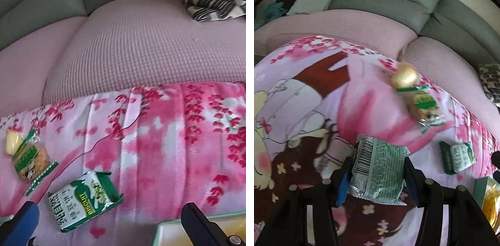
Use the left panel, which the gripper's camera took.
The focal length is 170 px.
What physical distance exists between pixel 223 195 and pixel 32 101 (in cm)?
41.4

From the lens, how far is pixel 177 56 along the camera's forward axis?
26.2 cm

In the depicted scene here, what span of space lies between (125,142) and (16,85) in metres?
0.400

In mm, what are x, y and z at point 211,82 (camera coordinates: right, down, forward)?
(129, -63, 225)

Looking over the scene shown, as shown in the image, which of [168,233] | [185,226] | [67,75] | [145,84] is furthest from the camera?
[67,75]

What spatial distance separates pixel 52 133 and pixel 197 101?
20.7 centimetres

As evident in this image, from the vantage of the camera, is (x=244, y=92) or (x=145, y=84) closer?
(x=244, y=92)

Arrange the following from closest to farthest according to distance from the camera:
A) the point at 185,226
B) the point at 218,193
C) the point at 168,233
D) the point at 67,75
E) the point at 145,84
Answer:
the point at 185,226 → the point at 168,233 → the point at 218,193 → the point at 145,84 → the point at 67,75

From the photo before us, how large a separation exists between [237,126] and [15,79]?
0.550 meters

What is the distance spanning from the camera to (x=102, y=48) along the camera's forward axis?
33.0 cm

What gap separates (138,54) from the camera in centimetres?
28.6

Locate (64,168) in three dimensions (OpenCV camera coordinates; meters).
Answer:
(-0.073, 0.056, 0.200)

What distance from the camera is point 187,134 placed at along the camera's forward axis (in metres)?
0.184

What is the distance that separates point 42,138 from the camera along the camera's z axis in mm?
240

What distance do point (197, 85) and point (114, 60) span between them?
0.499 ft

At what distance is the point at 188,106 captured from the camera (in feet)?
0.669

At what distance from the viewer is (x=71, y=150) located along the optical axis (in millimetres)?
212

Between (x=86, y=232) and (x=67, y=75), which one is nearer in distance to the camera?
(x=86, y=232)

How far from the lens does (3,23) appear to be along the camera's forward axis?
2.213ft

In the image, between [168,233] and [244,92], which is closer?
[168,233]

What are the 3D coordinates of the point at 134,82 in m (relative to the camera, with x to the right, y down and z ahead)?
(0.018, -0.064, 0.265)

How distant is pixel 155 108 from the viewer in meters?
0.217

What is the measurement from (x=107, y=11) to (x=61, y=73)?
0.327 metres
